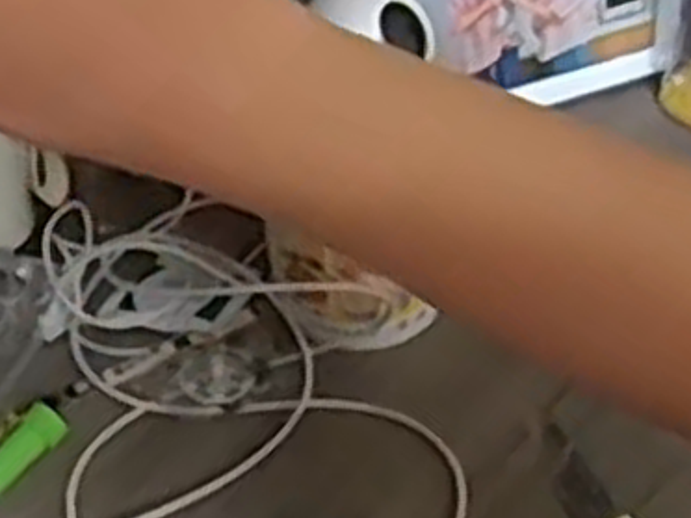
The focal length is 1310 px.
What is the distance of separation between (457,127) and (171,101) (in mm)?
77

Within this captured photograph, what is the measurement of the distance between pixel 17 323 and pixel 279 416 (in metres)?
0.182

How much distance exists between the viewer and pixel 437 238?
33.7 centimetres

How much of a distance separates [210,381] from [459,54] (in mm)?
310

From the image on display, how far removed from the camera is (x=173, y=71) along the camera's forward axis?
310 millimetres

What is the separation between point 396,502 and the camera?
0.749 meters

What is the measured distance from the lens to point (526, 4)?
94.6 cm

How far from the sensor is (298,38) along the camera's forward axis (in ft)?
1.078

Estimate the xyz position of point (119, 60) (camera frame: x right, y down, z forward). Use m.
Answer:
(-0.052, -0.046, 0.304)

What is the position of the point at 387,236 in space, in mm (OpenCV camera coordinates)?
(11, -6, 337)

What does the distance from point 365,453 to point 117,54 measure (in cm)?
49.4

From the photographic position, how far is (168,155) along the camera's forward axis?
0.319m

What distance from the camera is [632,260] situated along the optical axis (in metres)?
0.345

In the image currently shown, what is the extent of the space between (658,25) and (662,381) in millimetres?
686

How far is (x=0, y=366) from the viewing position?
81.6 centimetres

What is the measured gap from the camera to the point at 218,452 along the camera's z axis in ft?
2.511

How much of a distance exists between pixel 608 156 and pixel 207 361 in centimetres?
47.7

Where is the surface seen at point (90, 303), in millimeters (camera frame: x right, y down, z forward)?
(-156, 27, 816)
